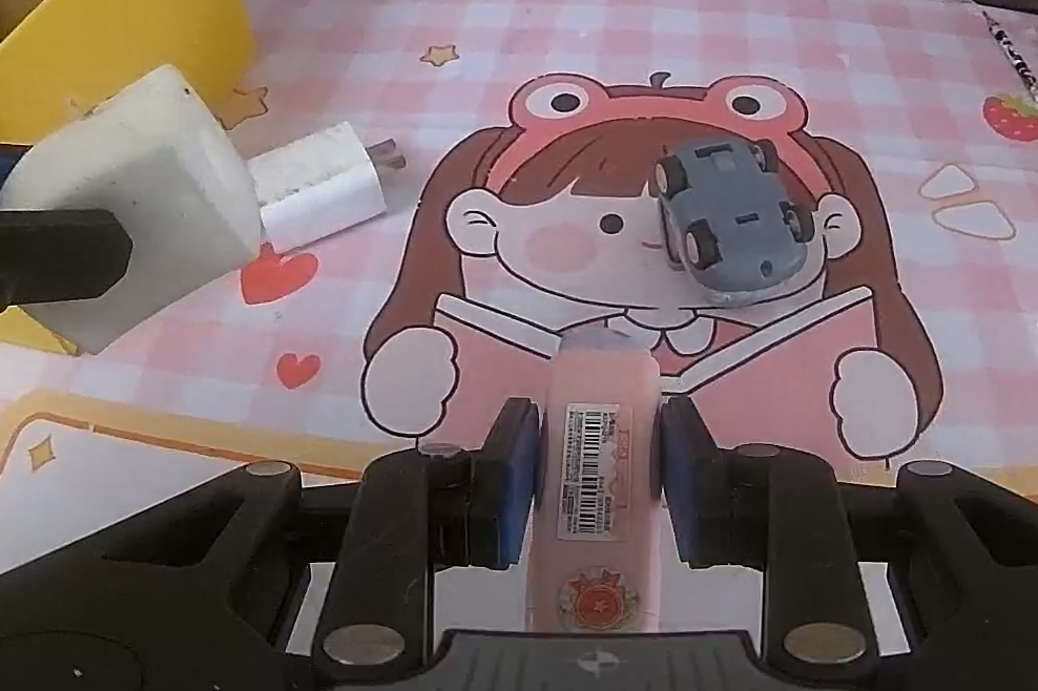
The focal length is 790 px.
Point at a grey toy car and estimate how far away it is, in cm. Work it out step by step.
Pixel: (738, 234)
Endpoints: (668, 250), (783, 184)
Apparent size = √((783 - 668)² + (250 - 184)²) = 133 px
Real size ≈ 4.6 cm
Distance from the camera = focal length · real size / apparent size = 790 · 4.6 / 133 = 27.3 cm
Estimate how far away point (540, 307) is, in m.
0.286
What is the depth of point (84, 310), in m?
0.141
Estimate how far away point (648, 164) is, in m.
0.340
